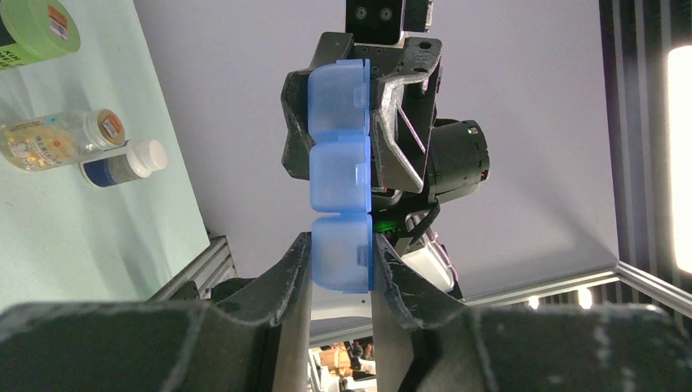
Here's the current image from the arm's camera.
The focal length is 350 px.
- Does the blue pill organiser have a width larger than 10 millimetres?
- yes
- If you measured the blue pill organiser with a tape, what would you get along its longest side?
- around 81 millimetres
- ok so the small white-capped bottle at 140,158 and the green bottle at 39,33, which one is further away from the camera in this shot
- the small white-capped bottle
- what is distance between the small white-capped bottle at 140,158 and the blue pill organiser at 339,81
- around 396 millimetres
